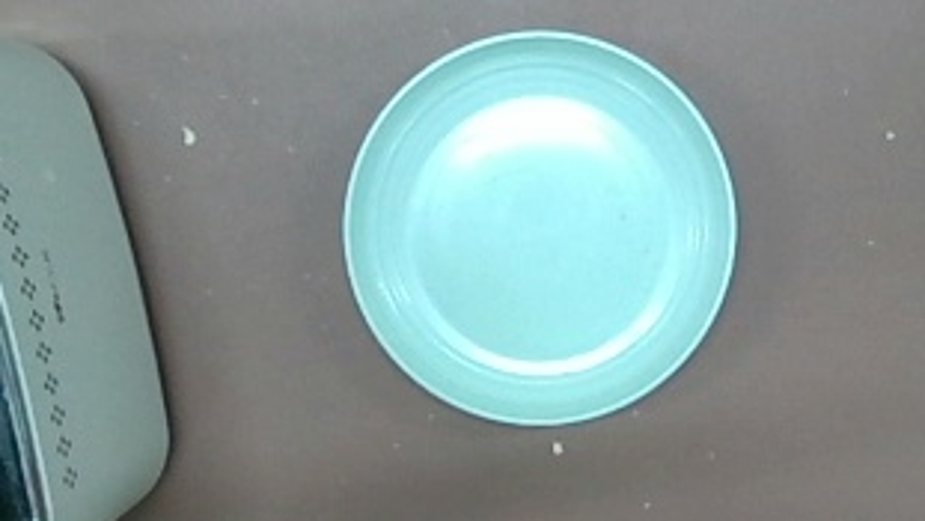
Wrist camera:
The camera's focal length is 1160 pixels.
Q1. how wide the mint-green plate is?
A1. around 0.198 m

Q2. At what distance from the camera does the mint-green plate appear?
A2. around 0.600 m

